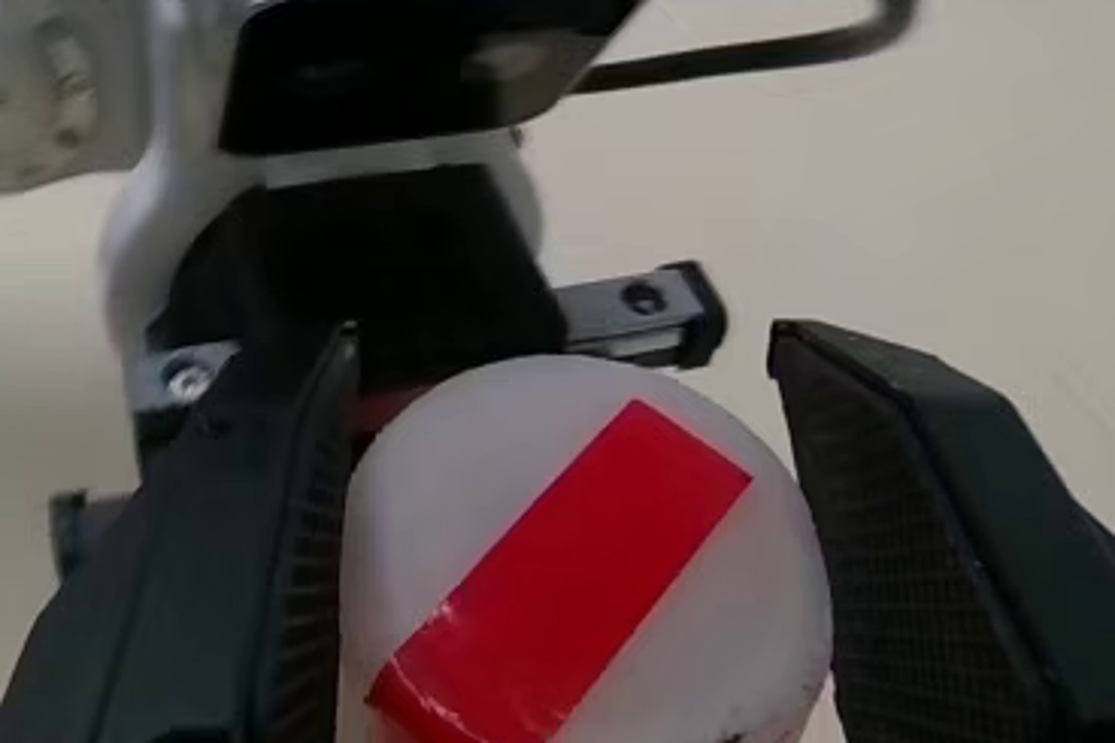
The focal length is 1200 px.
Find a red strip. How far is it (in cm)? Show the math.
Location: (483, 683)
Endpoints: (474, 567), (607, 663)
Span in the image = √((607 − 474)² + (663 − 567)²) = 164 px
Real span ≈ 1.1 cm
Depth = focal length × real span / span in the image = 1200 × 1.1 / 164 = 8.0 cm
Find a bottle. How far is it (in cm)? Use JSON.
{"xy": [586, 601], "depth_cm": 8.4}
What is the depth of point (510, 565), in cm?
8.6
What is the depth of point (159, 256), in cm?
16.6
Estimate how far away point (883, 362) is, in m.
0.09
